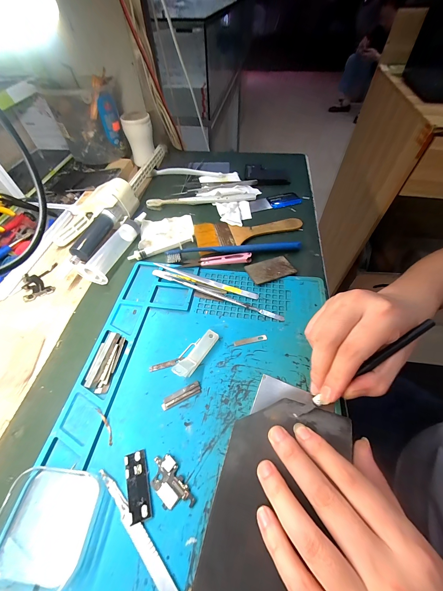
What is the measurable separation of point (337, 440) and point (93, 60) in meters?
0.694

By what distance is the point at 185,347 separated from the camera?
0.816 feet

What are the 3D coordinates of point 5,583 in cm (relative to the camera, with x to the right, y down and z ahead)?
(-13.7, 18.2, 14.8)

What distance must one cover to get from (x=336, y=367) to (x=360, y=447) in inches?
2.63

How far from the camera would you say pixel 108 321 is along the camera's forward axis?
0.870 feet

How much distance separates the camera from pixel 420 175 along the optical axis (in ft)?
1.878

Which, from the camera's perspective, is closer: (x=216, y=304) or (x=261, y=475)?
(x=261, y=475)

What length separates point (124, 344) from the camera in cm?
24.9

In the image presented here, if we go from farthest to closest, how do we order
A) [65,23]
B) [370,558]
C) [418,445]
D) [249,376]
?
[65,23] → [418,445] → [249,376] → [370,558]

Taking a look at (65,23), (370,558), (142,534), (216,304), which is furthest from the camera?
(65,23)

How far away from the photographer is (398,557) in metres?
0.128

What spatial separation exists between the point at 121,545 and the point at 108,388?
0.369ft

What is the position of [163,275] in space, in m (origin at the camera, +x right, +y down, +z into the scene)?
(-0.074, -0.026, 0.297)

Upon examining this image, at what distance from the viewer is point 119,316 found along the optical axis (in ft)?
0.886

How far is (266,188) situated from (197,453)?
407mm

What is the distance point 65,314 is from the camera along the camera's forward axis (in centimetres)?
28.3

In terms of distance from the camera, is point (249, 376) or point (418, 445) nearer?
point (249, 376)

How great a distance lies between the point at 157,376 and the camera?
0.231 m

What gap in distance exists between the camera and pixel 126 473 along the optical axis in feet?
0.602

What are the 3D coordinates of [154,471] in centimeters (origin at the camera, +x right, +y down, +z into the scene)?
(-5.3, 14.1, 18.6)

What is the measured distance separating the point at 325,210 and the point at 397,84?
0.413 metres

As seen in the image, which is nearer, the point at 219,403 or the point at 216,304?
the point at 219,403

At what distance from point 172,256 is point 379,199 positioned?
0.664m
